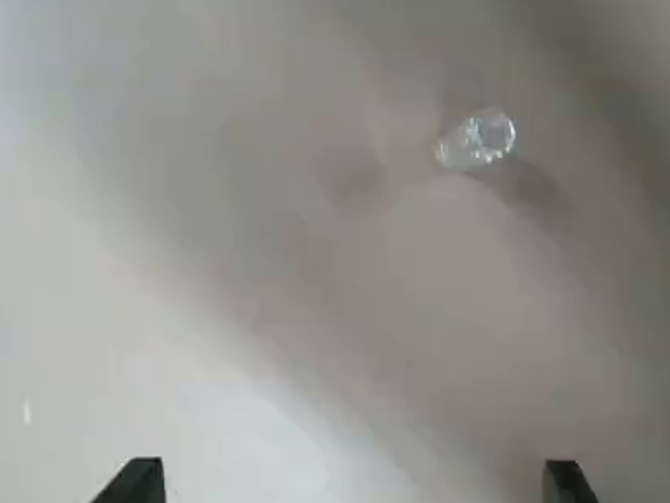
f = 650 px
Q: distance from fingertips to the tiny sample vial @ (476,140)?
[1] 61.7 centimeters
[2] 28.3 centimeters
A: [2]
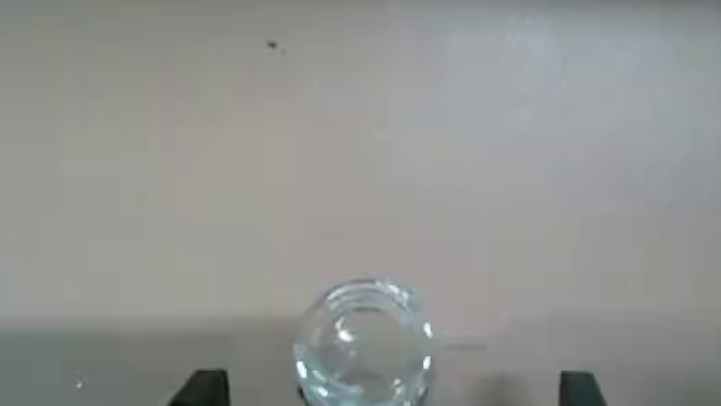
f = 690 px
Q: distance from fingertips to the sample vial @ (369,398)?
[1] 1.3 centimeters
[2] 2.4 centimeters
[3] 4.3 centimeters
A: [2]
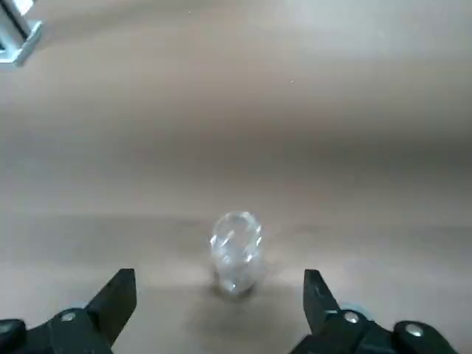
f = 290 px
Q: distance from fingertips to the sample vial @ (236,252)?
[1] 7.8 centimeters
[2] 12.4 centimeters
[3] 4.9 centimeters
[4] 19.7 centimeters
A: [3]
